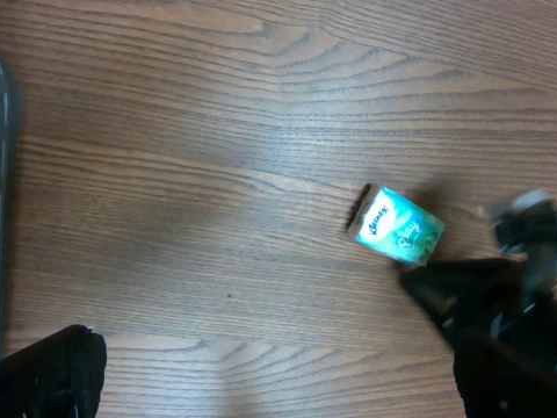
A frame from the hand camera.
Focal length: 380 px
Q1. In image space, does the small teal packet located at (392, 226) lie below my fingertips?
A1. no

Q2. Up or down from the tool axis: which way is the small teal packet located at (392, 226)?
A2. down

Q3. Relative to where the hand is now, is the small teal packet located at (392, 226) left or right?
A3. right

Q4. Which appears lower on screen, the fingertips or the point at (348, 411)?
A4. the point at (348, 411)

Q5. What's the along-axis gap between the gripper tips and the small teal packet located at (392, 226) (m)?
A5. 0.22m

